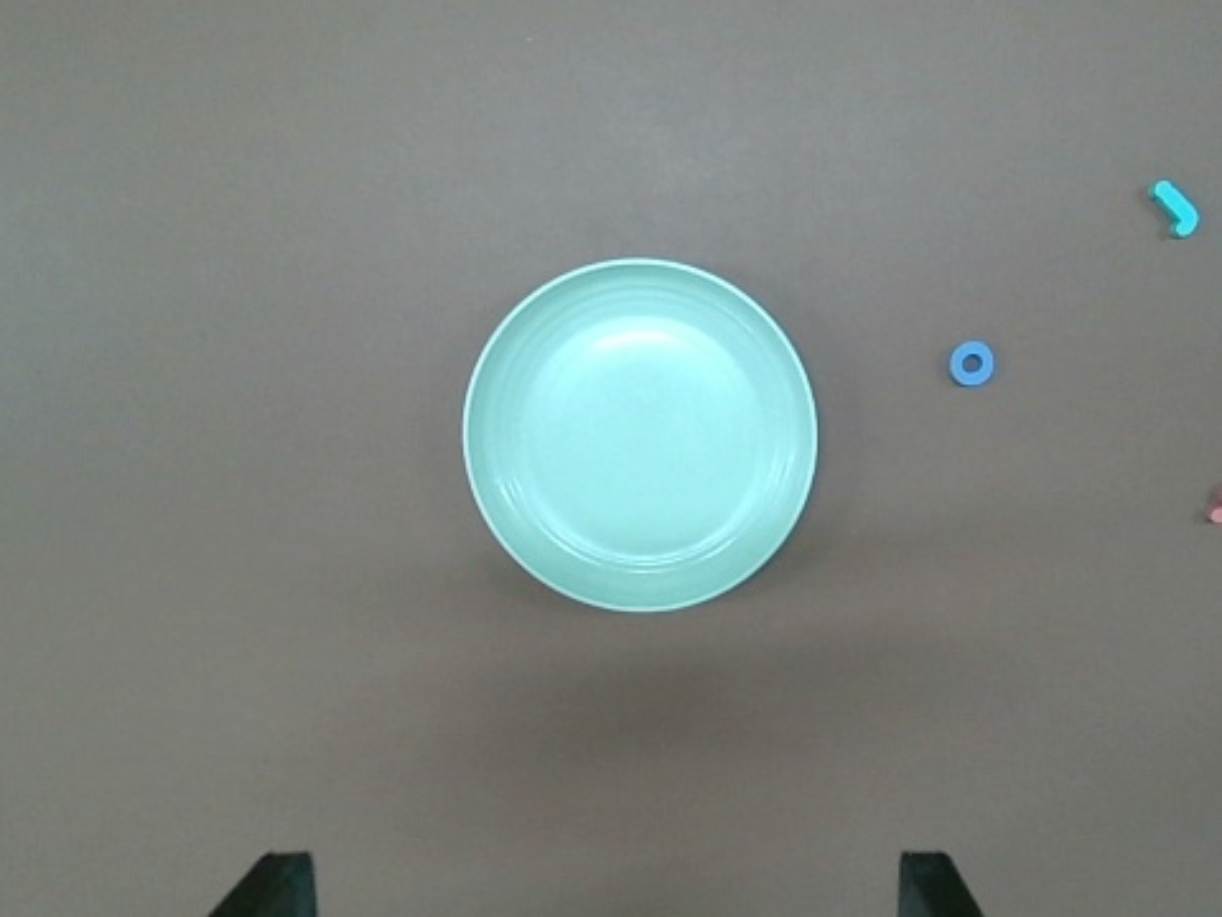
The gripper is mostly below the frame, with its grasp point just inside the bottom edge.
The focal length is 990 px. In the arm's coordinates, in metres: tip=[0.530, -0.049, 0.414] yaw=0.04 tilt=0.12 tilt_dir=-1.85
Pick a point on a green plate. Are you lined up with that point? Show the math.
Green plate: at (640, 431)
Where the gripper would land: (682, 459)
Gap right in the picture ≈ -0.024 m
Gap up in the picture ≈ 0.016 m
Picture right, in the arm's axes = (cos(yaw), sin(yaw)) = (cos(0.04), sin(0.04)) = (0.999, 0.040)
Picture up, in the arm's axes = (-sin(yaw), cos(yaw)) = (-0.040, 0.999)
Move = gap right * picture right + gap up * picture up = -0.024 * (0.999, 0.040) + 0.016 * (-0.040, 0.999) = (-0.025, 0.015) m
Target = tip + move = (0.530, -0.049) + (-0.025, 0.015) = (0.505, -0.034) m
Distance to move = sqrt((-0.025)^2 + 0.015^2) = 0.029 m
Lined up (within 0.02 m)? 0.029 >= 0.02, so no
